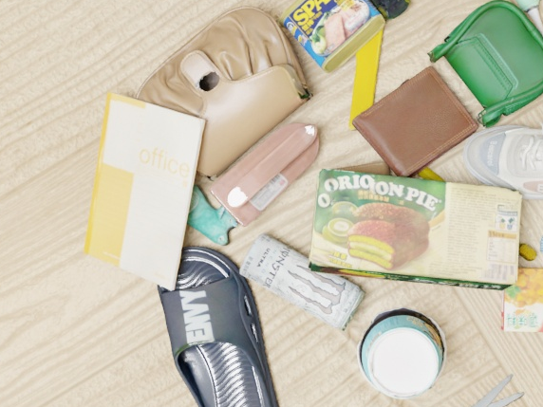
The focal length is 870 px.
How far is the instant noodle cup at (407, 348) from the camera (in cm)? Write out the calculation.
Edges: (402, 308), (402, 398)
Physical size across the line of sight ~ 10.5 cm
Size in pixels = 398 - 308 = 90 px
Distance = focal length * physical size / size in pixels = 870 * 10.5 / 90 = 101.5 cm
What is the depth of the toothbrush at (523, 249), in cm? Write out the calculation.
Edges: (420, 170), (536, 259)
Physical size across the line of sight ~ 17.9 cm
Size in pixels = sqrt((536 - 420)**2 + (259 - 170)**2) = 146 px
Distance = focal length * physical size / size in pixels = 870 * 17.9 / 146 = 106.7 cm
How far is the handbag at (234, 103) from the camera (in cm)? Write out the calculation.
Edges: (151, 103), (264, 11)
Physical size across the line of sight ~ 17.5 cm
Size in pixels = sqrt((264 - 151)**2 + (103 - 11)**2) = 146 px
Distance = focal length * physical size / size in pixels = 870 * 17.5 / 146 = 104.3 cm
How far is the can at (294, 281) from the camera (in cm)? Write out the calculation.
Edges: (248, 251), (355, 311)
Physical size across the line of sight ~ 14.7 cm
Size in pixels = sqrt((355 - 248)**2 + (311 - 251)**2) = 123 px
Distance = focal length * physical size / size in pixels = 870 * 14.7 / 123 = 104.0 cm
